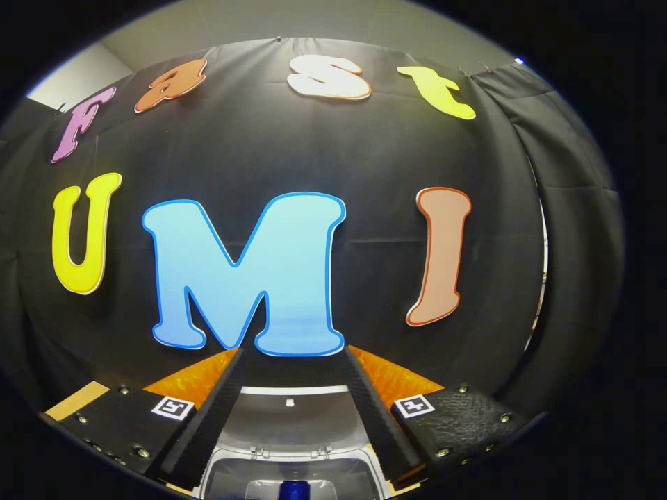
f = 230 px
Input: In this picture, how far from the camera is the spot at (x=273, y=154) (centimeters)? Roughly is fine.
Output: 32 cm from the camera.
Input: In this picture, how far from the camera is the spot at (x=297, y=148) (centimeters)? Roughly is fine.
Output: 33 cm from the camera.
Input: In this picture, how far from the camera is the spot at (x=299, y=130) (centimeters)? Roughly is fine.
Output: 33 cm from the camera.
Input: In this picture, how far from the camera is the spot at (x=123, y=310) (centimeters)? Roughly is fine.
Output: 27 cm from the camera.
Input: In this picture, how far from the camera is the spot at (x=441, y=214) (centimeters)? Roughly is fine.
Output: 38 cm from the camera.
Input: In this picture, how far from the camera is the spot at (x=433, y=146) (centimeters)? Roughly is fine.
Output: 38 cm from the camera.
